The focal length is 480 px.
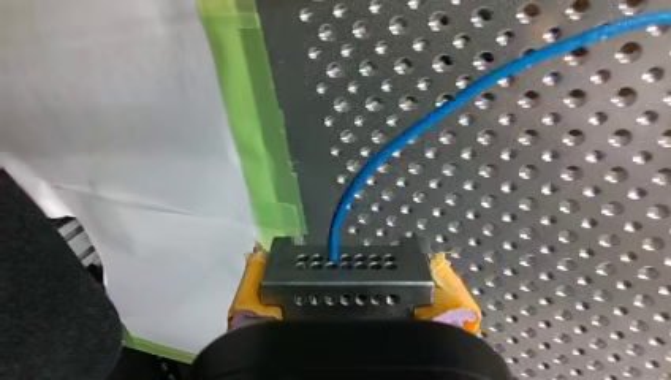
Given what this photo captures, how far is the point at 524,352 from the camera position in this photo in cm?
32.7

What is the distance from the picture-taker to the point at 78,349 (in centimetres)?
53.4

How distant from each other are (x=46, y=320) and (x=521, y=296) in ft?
1.584

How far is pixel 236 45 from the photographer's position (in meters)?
0.282

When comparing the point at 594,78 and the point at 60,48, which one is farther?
the point at 60,48

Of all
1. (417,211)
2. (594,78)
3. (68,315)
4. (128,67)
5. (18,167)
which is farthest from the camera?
(68,315)

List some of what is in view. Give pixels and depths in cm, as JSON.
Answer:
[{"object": "perforated metal worktop", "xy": [553, 238], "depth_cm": 26.8}]

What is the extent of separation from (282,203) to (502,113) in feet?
0.538

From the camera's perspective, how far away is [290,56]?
0.272 meters

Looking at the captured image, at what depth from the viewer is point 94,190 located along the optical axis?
18.20 inches

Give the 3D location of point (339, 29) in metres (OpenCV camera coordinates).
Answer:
(0.001, -0.092, 0.251)

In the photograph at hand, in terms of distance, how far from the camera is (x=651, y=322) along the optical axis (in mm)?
273

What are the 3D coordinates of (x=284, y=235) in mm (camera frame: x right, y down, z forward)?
(-40, 24, 358)

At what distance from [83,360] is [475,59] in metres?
0.526

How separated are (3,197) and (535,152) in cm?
51.4

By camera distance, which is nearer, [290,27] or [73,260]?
[290,27]

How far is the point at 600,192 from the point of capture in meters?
0.243

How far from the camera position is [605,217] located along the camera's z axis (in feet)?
0.818
